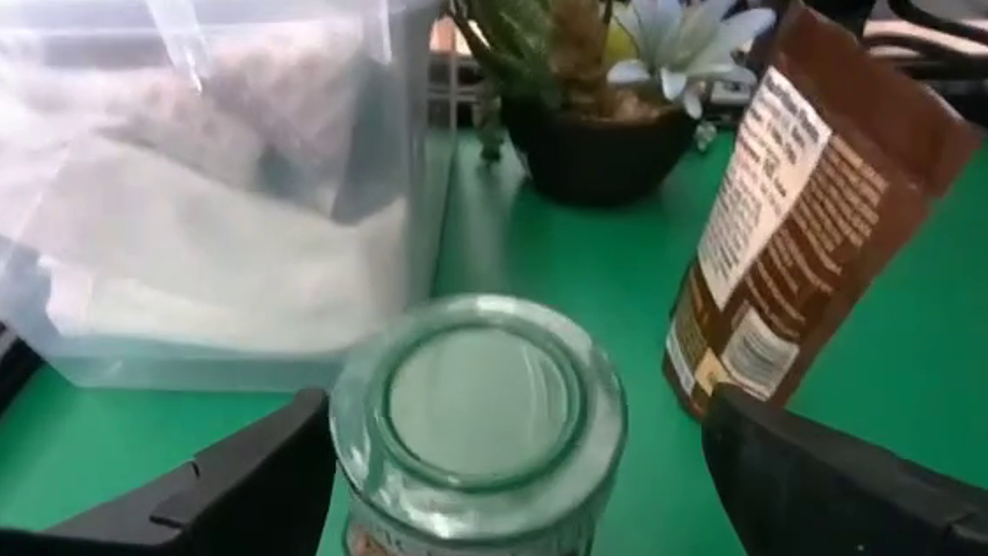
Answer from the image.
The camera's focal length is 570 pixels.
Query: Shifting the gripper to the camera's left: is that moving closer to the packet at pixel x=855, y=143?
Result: no
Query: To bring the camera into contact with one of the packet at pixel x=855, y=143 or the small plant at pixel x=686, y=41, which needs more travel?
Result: the small plant
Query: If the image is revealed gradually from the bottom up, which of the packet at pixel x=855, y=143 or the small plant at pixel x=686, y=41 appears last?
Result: the small plant
